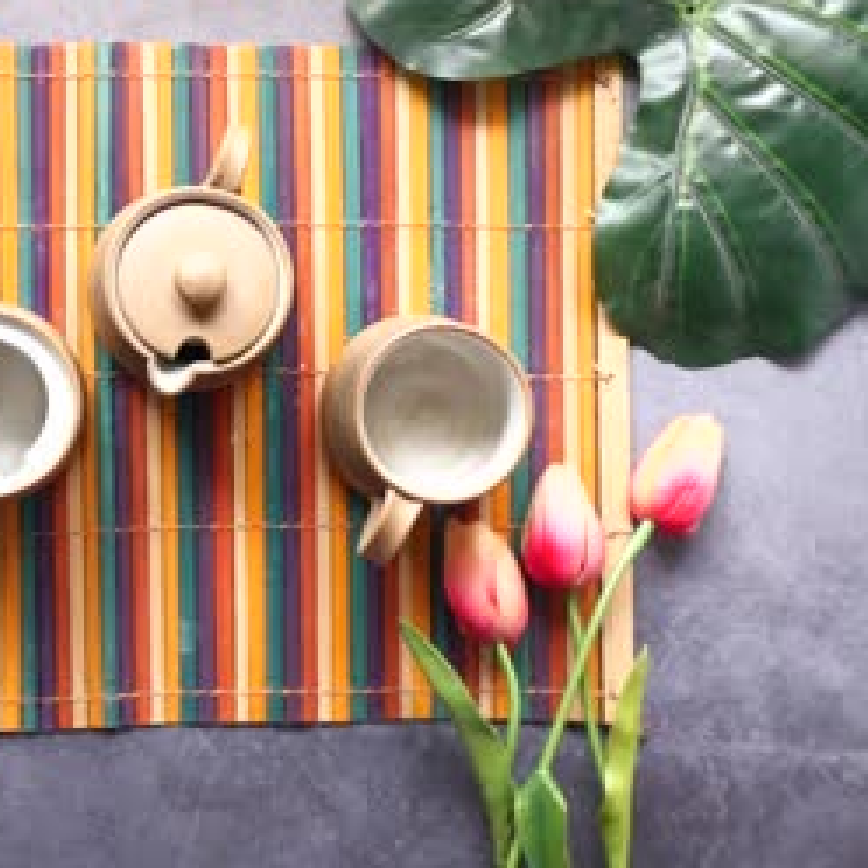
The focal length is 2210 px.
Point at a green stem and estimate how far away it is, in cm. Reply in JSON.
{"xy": [593, 638], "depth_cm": 85.2}
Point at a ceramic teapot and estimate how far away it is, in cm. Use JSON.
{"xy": [194, 281], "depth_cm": 77.2}
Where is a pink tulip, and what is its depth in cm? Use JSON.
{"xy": [561, 533], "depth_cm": 83.1}
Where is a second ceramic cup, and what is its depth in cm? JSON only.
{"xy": [421, 421], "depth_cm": 85.2}
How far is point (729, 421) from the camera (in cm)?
87.6
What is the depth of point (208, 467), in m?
0.858
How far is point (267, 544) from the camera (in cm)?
85.9
